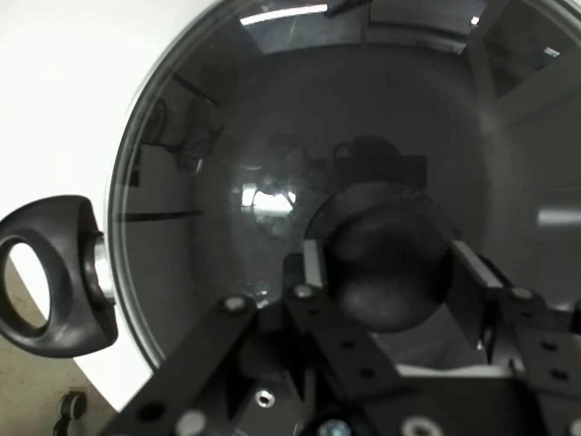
Q: How far does pixel (x=389, y=214) lie from the point of view of this shot in cm? Format: JSON
A: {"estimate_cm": 15.9}
Q: Is it the case that pixel (x=55, y=289) is closer to the camera than pixel (x=111, y=40)? Format: JSON
A: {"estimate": true}
Q: What distance is pixel (x=139, y=292) from the camera at in cm? Format: JSON
A: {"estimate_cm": 21.9}
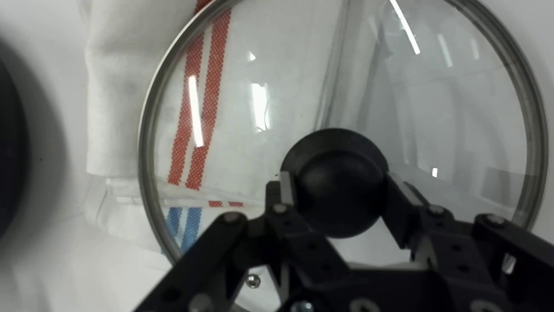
Q: How far does pixel (x=20, y=260) lie from the point of view of this shot in cm? Format: JSON
A: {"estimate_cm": 28.6}
Q: Is it the case that pixel (x=192, y=66) is closer to the camera than pixel (x=245, y=268)? Format: JSON
A: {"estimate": false}
Q: What distance is pixel (x=195, y=163) from the camera at in cm? Format: JSON
A: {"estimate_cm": 19.9}
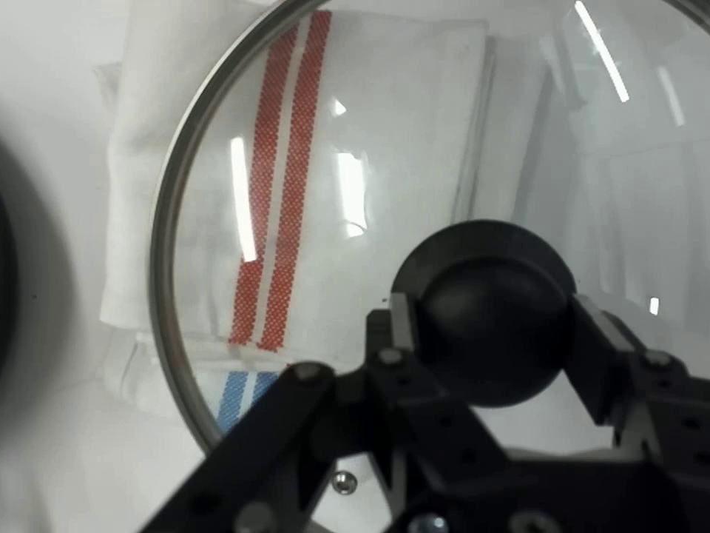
Q: How far does pixel (x=2, y=262) lie from the point of view of this shot in cm? Format: JSON
A: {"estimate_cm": 29.5}
Q: Is it the case that pixel (x=517, y=199) is closer to the camera than pixel (x=2, y=326)? Format: JSON
A: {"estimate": true}
Q: What distance is pixel (x=99, y=449) from the camera at in cm? Format: JSON
A: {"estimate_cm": 32.0}
